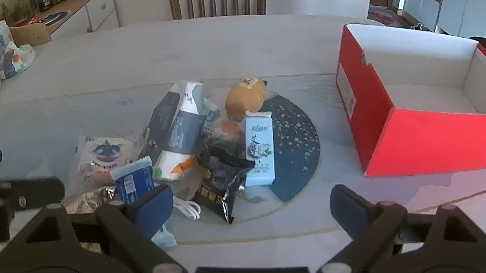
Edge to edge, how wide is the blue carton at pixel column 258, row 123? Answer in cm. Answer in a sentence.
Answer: Side to side, the width of the blue carton at pixel column 258, row 123 is about 2.9 centimeters.
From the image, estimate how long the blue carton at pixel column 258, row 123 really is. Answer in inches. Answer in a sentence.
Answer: The physical length of the blue carton at pixel column 258, row 123 comes to roughly 3.3 inches.
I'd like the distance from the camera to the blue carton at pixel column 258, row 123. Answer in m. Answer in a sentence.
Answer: The distance between the lens and the blue carton at pixel column 258, row 123 is 0.320 meters.
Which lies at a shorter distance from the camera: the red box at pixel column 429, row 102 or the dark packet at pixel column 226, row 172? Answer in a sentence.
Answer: Weighing the red box at pixel column 429, row 102 against the dark packet at pixel column 226, row 172 for camera distance, the nearer is the dark packet.
